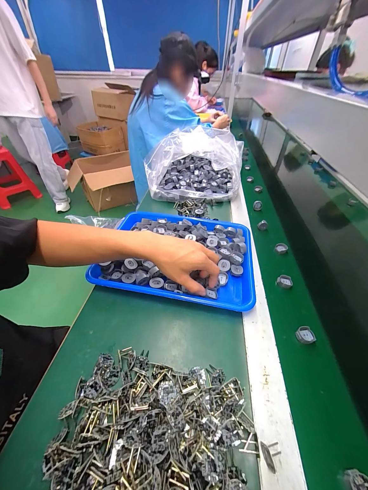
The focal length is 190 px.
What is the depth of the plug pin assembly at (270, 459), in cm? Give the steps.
Opposite edges: (263, 442), (273, 473)
Real size ≈ 3.8 cm
Size in pixels = sqrt((273 - 263)^2 + (473 - 442)^2) = 33 px
Depth = focal length * real size / size in pixels = 190 * 3.8 / 33 = 21.9 cm
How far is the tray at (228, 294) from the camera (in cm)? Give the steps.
Opposite edges: (87, 268), (256, 299)
Real size ≈ 39.7 cm
Size in pixels = sqrt((256 - 87)^2 + (299 - 268)^2) = 172 px
Depth = focal length * real size / size in pixels = 190 * 39.7 / 172 = 43.9 cm
